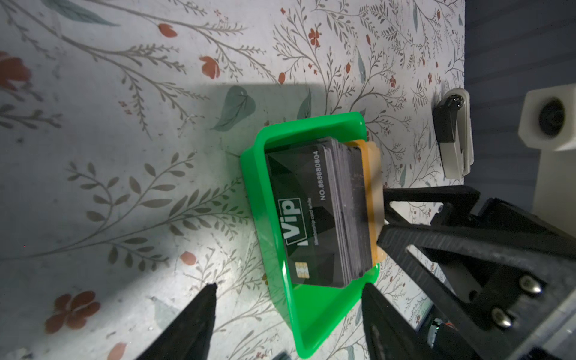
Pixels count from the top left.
If I'm looking through this camera, how far away is pixel (322, 154), in cm? Answer in JSON.
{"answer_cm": 11.2}
Please report the distance between the lens and the green tray located at (311, 330). Measure in cm. Answer in JSON.
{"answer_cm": 13.7}
Pixel (109, 246) is less than 16 cm from camera, true? Answer in JSON.
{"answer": true}
what depth is pixel (280, 80) at
Measure in cm. Answer in JSON.
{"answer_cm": 15.0}
How far does pixel (261, 172) lie from the point of view of this shot, in cm? Answer in JSON.
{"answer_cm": 9.8}
Pixel (147, 125) and pixel (498, 102): which one is nearer to the camera? Answer in JSON.
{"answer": "pixel (147, 125)"}
Does the gap between the lens and pixel (325, 84) exceed 10 cm? Answer in JSON.
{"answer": true}
Report the point-to-point distance between the green tray located at (311, 330) and pixel (498, 102). Measure in cm. Answer in JSON.
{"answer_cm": 61.3}
